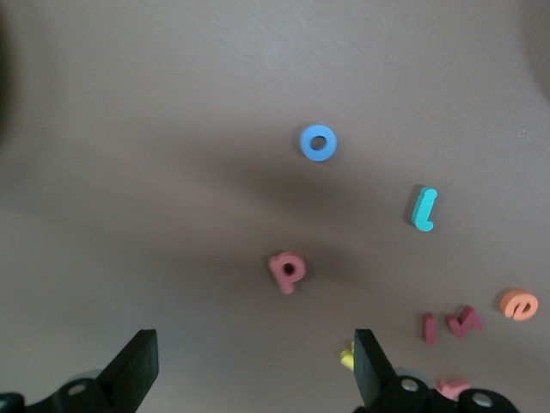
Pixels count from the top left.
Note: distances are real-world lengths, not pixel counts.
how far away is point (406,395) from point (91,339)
29.2 centimetres or so.
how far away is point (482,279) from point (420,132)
13.6 centimetres or so.
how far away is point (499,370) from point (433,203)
18.1 centimetres or so.
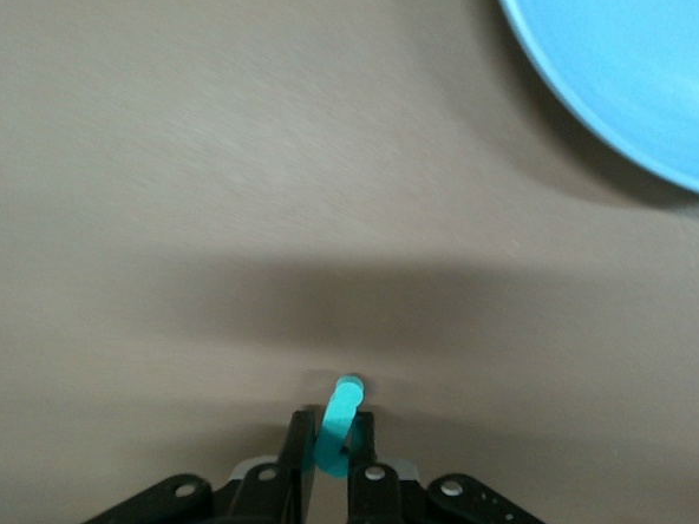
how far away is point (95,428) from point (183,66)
13.1 centimetres or so.
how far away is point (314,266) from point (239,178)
4.0 centimetres or so.
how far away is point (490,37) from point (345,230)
8.3 centimetres or so.
